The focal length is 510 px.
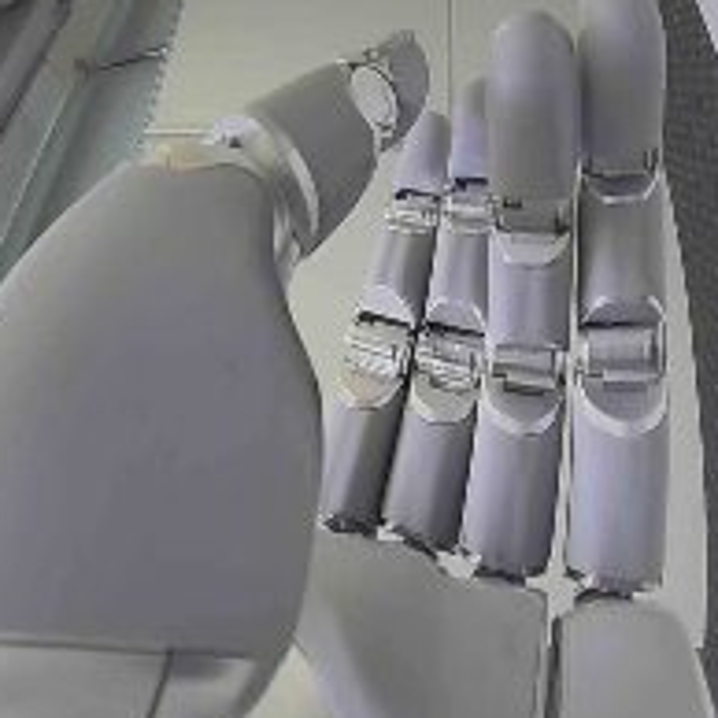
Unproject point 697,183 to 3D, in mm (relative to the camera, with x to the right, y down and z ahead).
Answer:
(246, -88, 312)

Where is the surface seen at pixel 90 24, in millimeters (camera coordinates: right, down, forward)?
(-1216, -1205, 1851)

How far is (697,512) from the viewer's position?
830 millimetres

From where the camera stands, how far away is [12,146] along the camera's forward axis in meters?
1.609

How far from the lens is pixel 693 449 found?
2.807ft

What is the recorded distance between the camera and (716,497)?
0.301 metres

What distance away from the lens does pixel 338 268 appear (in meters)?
1.061

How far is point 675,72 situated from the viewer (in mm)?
320

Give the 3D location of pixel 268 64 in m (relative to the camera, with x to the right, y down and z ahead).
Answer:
(-0.242, -0.648, 1.267)

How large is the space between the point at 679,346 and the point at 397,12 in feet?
3.132

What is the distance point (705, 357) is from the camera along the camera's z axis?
32.6 centimetres

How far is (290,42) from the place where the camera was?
1271mm

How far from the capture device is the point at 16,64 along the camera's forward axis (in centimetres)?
159.4
